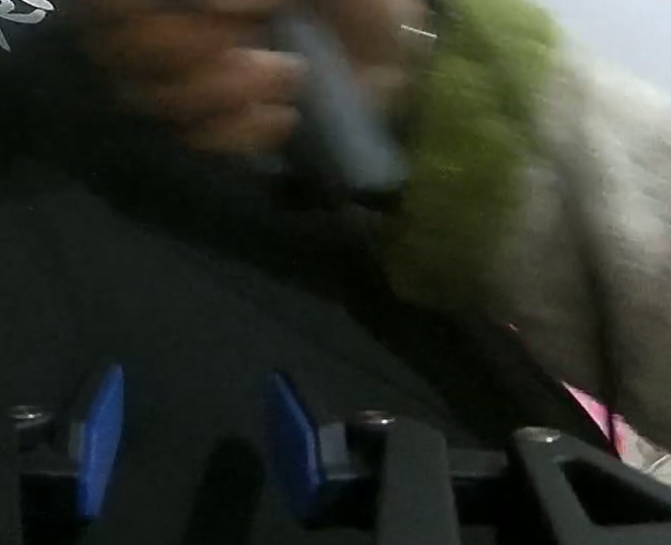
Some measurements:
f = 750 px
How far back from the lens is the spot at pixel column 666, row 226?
about 251 millimetres

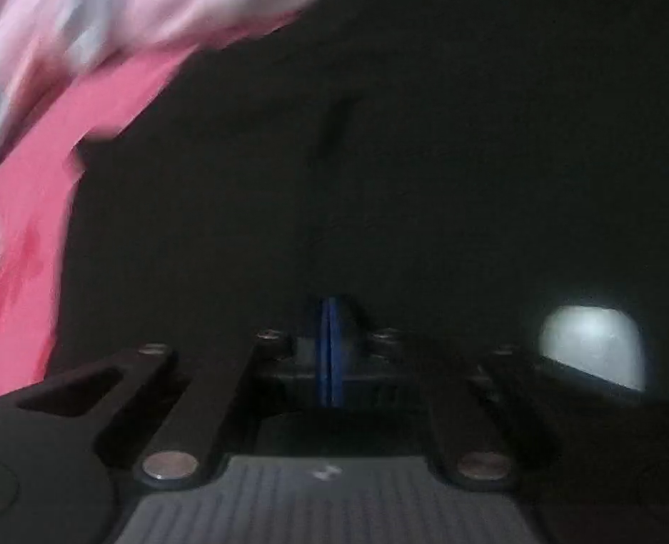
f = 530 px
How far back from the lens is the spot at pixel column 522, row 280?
about 133 millimetres

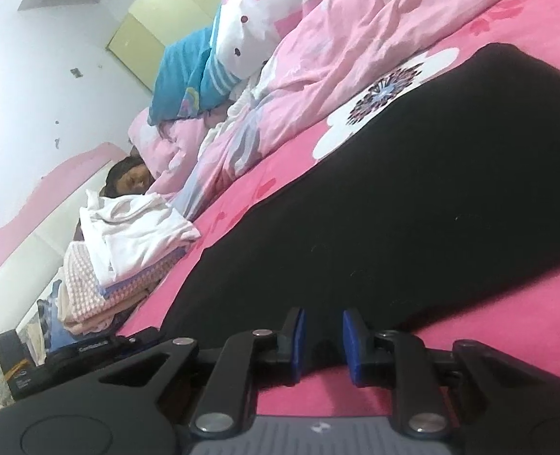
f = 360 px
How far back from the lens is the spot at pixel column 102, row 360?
about 327 millimetres

